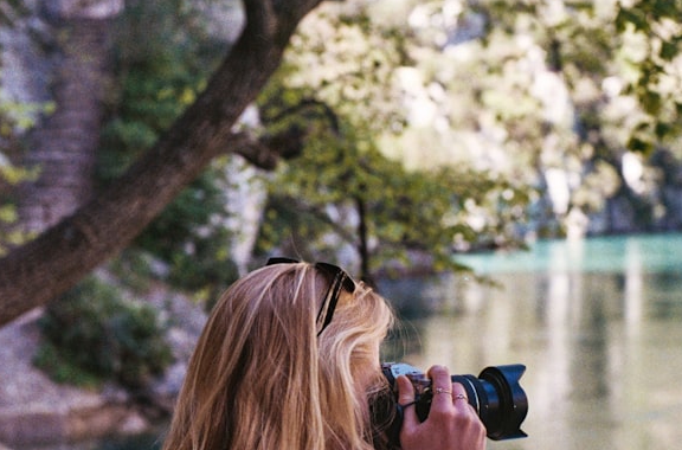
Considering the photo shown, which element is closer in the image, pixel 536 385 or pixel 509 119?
pixel 509 119

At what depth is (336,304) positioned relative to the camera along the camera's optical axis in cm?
140

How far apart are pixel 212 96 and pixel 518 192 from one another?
2.23 meters

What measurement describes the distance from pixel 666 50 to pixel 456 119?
30.3m

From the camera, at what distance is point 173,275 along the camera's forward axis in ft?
56.6

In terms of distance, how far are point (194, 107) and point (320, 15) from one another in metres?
2.87

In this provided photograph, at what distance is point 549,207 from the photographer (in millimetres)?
6883

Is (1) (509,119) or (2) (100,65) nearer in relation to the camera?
(1) (509,119)

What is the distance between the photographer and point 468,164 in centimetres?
686

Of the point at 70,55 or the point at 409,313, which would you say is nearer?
the point at 70,55

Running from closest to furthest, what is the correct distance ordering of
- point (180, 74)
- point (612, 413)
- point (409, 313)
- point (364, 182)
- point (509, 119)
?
point (364, 182), point (509, 119), point (612, 413), point (180, 74), point (409, 313)

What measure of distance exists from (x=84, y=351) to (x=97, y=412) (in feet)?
2.78

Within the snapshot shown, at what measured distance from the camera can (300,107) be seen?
621cm

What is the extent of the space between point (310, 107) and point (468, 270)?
1589 mm

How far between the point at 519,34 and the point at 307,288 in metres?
7.23

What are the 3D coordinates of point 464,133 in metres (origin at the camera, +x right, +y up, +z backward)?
(3.68, 2.72, -36.18)

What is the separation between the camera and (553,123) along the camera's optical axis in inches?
593

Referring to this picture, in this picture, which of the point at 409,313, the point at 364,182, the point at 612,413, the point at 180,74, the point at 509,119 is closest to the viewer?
the point at 364,182

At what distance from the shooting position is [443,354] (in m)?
18.4

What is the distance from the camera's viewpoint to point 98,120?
18.8 m

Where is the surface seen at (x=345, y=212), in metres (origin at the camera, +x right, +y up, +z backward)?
(0.03, 0.08, -7.47)

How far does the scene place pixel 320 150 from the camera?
21.4ft

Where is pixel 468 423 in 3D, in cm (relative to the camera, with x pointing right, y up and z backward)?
(14, -22, -133)
